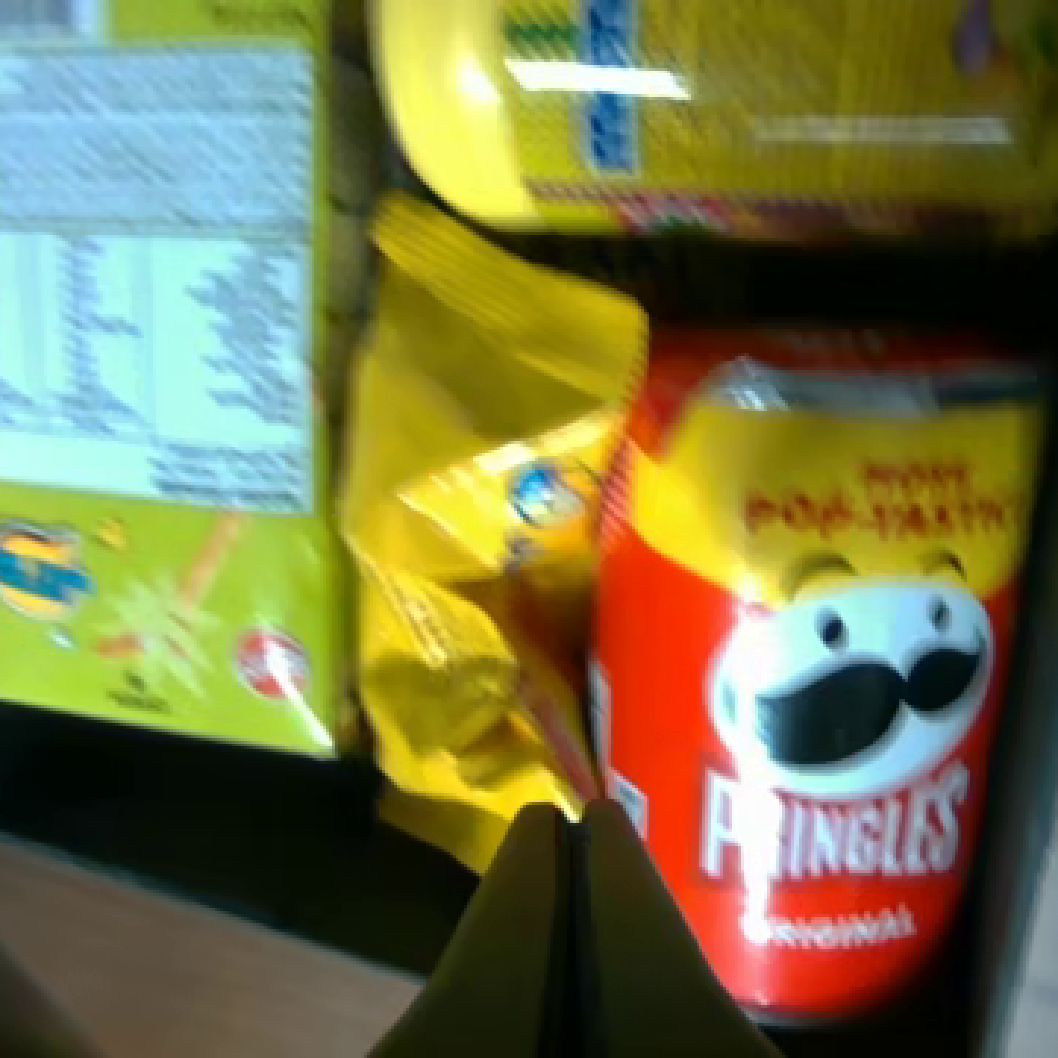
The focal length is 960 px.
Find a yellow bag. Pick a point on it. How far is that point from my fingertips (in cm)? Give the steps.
Where the fingertips would meet: pixel (556, 875), depth ≈ 9.5 cm
Yellow bag: pixel (504, 348), depth ≈ 14.9 cm
Forward = object depth − fingertip depth = 14.9 − 9.5 = 5.4 cm
Right of the fingertips ≈ -0.8 cm
Down from the fingertips ≈ -6.2 cm
Total distance = √(forward² + right² + down²) = √(5.4² + (-0.8)² + (-6.2)²) = 8.3 cm
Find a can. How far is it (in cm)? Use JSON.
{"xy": [824, 471], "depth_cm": 12.9}
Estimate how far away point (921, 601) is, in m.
0.134
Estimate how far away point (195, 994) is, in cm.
31.8
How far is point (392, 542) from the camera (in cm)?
15.8
